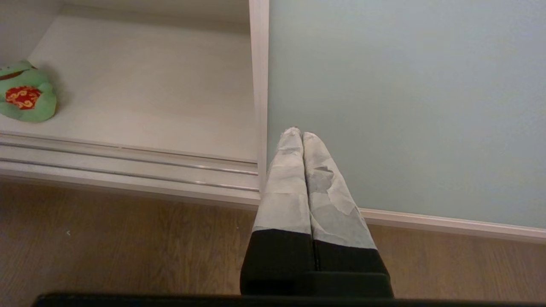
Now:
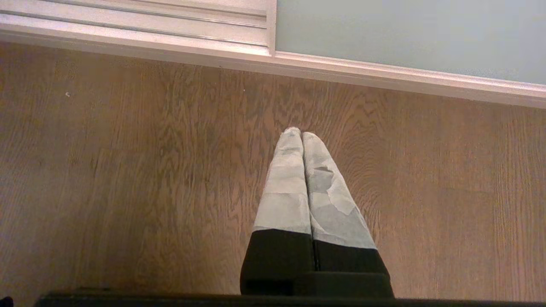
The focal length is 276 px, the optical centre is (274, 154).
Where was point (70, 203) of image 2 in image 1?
out of view
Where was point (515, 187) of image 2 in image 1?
out of view
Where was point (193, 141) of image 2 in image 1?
[184, 281]
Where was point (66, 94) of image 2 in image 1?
[67, 232]
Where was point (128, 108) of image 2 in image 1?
[124, 247]
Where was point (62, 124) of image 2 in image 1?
[56, 264]
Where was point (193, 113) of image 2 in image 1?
[187, 251]
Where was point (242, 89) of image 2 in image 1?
[235, 227]
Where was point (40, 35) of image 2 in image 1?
[56, 179]
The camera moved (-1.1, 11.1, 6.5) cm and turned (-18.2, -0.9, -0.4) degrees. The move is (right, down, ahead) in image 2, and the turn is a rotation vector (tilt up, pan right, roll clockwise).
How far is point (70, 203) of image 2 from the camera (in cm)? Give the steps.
Same point in image 1: out of view, so can't triangulate
Depth ≈ 61.0 cm
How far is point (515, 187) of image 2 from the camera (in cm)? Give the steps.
Same point in image 1: out of view, so can't triangulate
Depth ≈ 66.3 cm
